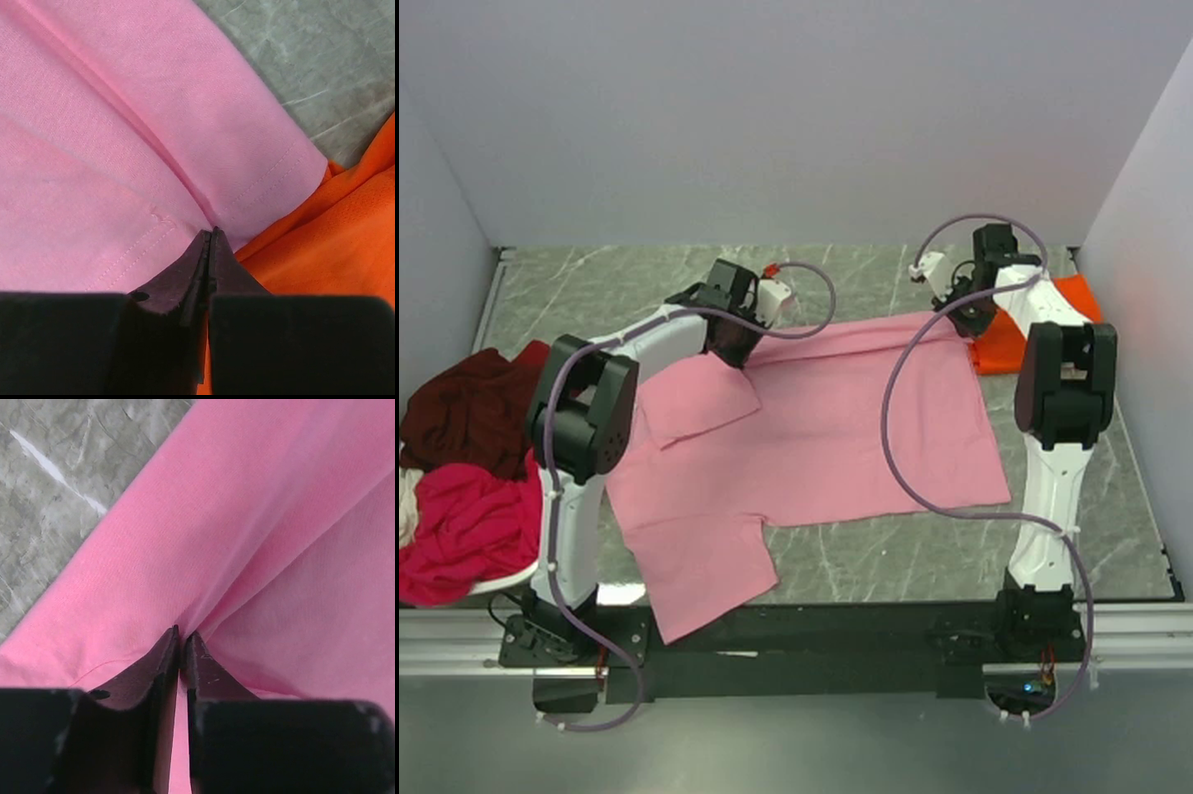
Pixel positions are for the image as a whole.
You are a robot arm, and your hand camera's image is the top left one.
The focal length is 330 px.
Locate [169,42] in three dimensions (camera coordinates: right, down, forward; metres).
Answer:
(-0.010, -0.057, 0.120)

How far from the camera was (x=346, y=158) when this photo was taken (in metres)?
0.154

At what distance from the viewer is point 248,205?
14.5cm

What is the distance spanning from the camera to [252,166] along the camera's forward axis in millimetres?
140

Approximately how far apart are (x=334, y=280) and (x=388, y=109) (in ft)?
0.282

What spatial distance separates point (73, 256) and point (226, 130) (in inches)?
3.50

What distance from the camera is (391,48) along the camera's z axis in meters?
0.132

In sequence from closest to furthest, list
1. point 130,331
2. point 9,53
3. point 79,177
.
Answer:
point 130,331 → point 9,53 → point 79,177

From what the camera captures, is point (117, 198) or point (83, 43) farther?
point (117, 198)

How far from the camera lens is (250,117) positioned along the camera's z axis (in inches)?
5.18

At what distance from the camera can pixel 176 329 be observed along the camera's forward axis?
49 millimetres

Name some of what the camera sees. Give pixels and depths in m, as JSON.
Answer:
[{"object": "orange t-shirt", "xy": [366, 247], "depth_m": 0.146}]

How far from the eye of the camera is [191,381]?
0.254 ft

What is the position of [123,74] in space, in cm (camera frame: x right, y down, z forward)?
(-2.8, -4.6, 12.4)

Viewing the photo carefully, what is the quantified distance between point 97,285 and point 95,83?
0.091 meters

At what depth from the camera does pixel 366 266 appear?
154 millimetres

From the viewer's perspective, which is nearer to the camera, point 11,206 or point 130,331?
point 130,331

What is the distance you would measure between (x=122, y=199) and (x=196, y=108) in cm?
5.0
